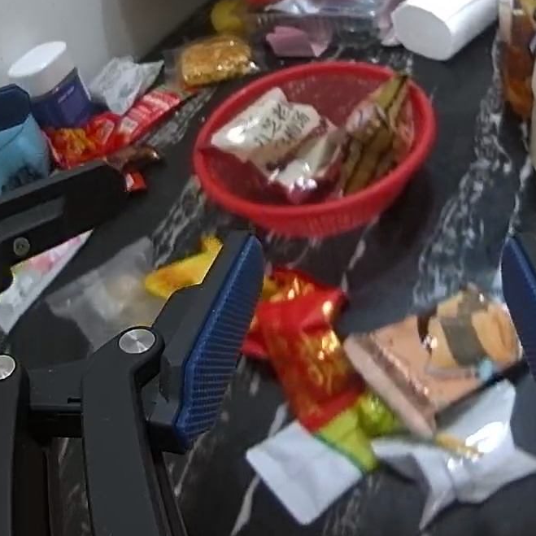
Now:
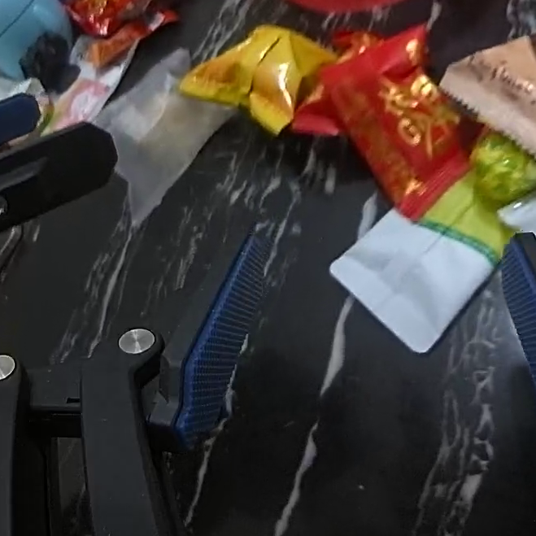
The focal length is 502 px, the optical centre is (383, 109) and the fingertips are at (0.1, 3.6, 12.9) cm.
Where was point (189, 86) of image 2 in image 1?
[151, 286]
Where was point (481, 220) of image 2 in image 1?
[359, 442]
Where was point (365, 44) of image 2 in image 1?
[294, 289]
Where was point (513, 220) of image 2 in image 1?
[379, 452]
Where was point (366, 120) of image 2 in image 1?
[285, 358]
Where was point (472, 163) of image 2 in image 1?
[357, 405]
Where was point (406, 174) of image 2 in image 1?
[309, 401]
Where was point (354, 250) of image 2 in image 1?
[265, 444]
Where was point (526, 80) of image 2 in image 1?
[403, 363]
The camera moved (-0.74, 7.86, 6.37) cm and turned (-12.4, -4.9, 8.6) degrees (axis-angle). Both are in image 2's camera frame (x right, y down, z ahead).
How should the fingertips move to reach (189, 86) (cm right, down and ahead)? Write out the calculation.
Match in image 1: (151, 286)
Lens distortion: too large to triangulate
Estimated depth ~ 24.5 cm
Right of the camera ~ -10.0 cm
Down from the camera ~ -1.2 cm
From the fingertips = (right, down, depth) - fingertips = (-10.0, -1.2, 24.5) - (0.1, 3.6, 12.9) = (-10.1, -4.8, 11.6) cm
Would closing now pinch that exact spot? no
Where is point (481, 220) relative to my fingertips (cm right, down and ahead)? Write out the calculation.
Match in image 1: (359, 442)
Lens distortion: too large to triangulate
Estimated depth ~ 18.7 cm
Right of the camera ~ 3.8 cm
Down from the camera ~ 4.3 cm
From the fingertips = (right, down, depth) - fingertips = (3.8, 4.3, 18.7) - (0.1, 3.6, 12.9) = (3.7, 0.7, 5.8) cm
Would closing now pinch that exact spot? no
